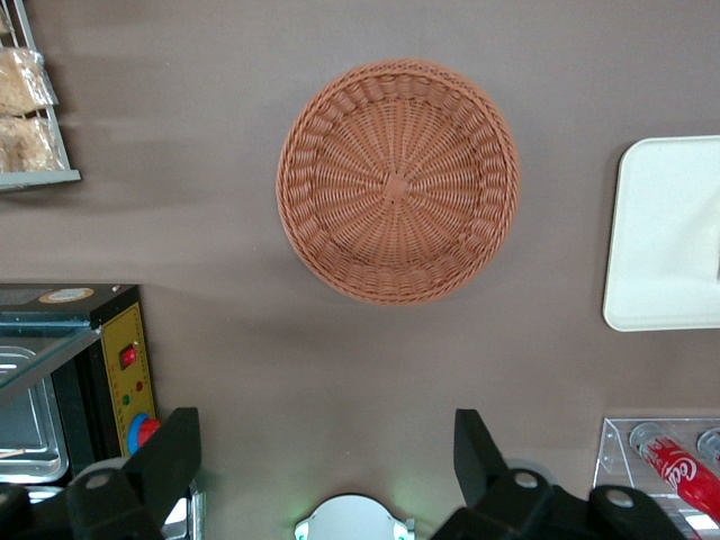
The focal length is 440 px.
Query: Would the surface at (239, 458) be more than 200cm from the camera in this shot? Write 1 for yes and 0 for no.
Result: 0
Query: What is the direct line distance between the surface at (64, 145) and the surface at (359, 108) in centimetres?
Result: About 38.7cm, straight-line.
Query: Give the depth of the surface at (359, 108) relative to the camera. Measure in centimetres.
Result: That's 53.8cm.
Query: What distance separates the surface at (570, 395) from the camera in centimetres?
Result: The surface at (570, 395) sits about 66.3cm away.
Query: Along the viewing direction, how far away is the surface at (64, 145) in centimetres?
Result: 56.5cm, roughly.
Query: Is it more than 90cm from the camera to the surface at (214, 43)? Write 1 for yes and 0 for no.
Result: 0
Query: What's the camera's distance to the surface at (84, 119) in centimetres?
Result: Maybe 55.7cm.
